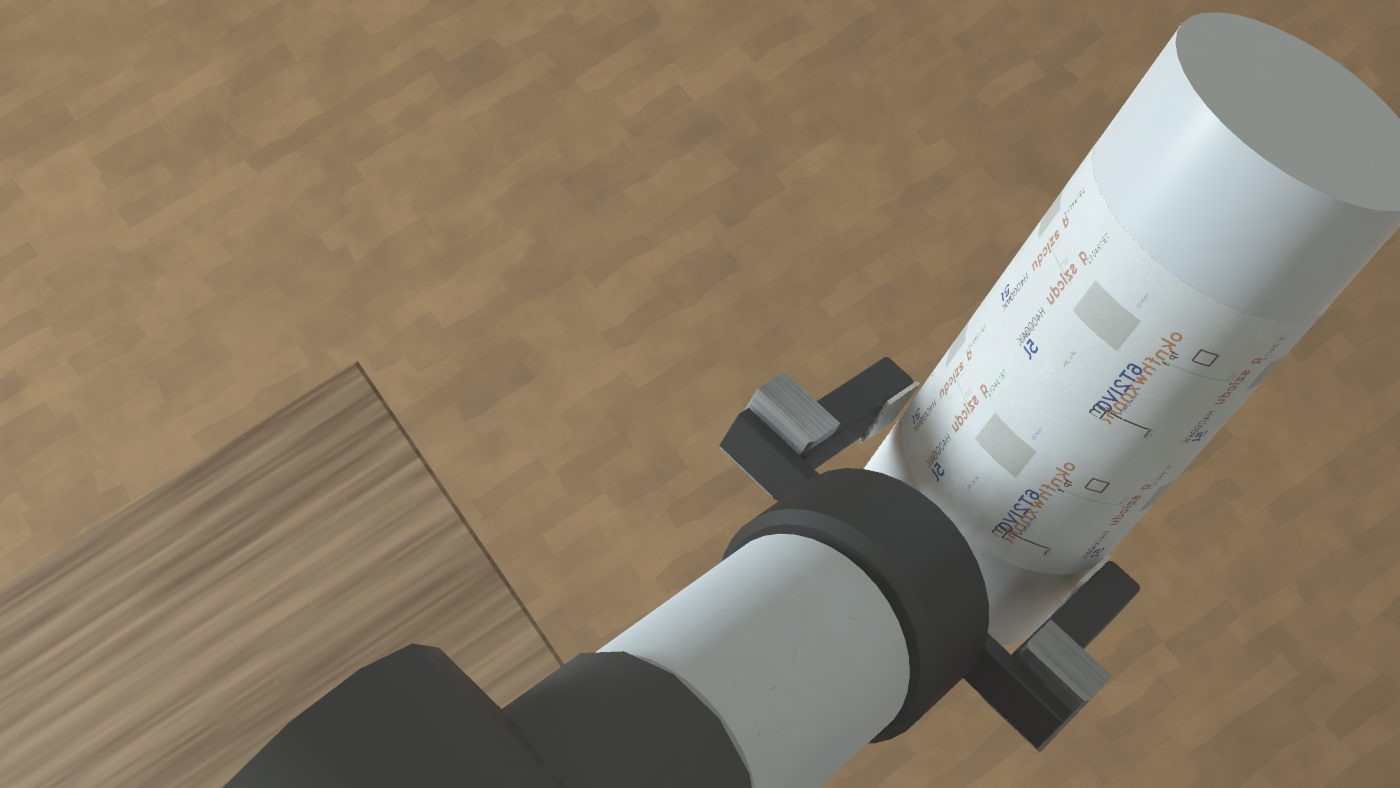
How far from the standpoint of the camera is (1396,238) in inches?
74.62

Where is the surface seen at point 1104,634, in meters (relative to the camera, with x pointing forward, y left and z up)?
(1.759, -0.378, -0.224)

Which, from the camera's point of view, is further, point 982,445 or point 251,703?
point 251,703

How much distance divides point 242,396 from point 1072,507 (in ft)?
4.671

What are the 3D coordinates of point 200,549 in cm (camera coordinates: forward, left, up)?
(83.9, 22.2, -6.9)

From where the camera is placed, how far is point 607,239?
190.2 cm

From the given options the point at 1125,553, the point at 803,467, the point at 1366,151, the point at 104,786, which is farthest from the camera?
the point at 1125,553

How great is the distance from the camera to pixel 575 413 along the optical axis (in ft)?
6.030

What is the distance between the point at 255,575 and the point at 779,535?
40.8 centimetres

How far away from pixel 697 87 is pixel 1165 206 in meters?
1.513

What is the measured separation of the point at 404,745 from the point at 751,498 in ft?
4.708

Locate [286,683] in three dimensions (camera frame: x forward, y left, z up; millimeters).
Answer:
(818, 179, -126)

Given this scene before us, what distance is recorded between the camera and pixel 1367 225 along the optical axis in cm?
46.7

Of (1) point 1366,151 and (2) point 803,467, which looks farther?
(2) point 803,467

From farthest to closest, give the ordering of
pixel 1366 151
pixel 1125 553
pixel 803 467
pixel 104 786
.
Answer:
pixel 1125 553 → pixel 104 786 → pixel 803 467 → pixel 1366 151

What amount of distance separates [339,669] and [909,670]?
0.397 meters

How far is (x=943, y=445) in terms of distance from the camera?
0.550 meters

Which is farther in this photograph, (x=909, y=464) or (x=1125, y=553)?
(x=1125, y=553)

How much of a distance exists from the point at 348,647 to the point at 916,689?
0.396 metres

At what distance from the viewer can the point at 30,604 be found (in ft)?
2.726

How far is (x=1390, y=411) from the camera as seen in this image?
183.2cm

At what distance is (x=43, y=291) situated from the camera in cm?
188.7

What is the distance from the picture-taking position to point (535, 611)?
1.770m
